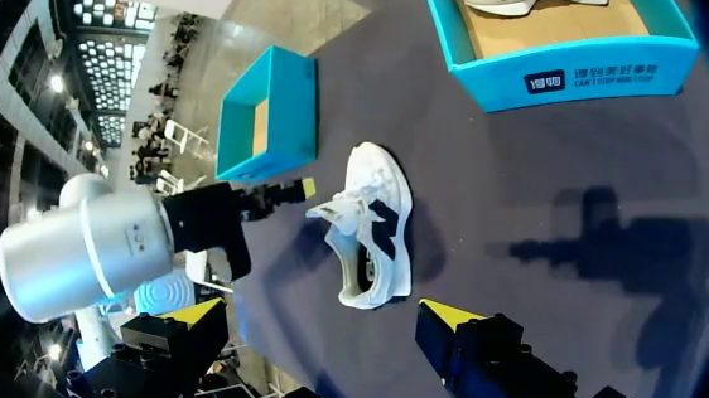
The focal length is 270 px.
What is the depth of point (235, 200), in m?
0.278
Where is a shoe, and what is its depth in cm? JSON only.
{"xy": [369, 226], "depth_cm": 40.3}
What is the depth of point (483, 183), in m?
0.341
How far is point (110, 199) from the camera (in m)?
0.187
